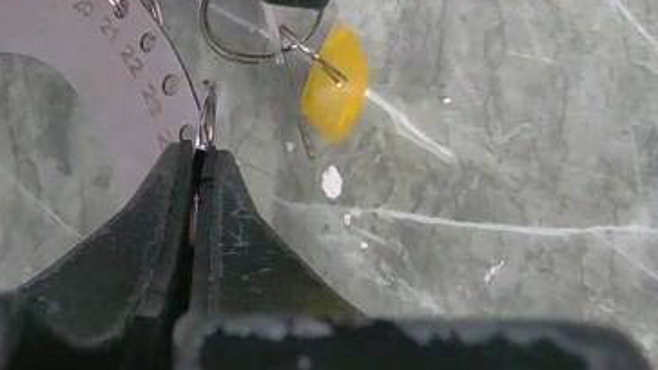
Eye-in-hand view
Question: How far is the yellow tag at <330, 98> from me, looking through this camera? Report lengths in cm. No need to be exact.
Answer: 22 cm

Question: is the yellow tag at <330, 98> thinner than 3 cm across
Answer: Yep

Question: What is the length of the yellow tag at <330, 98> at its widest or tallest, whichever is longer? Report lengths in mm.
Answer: 26 mm

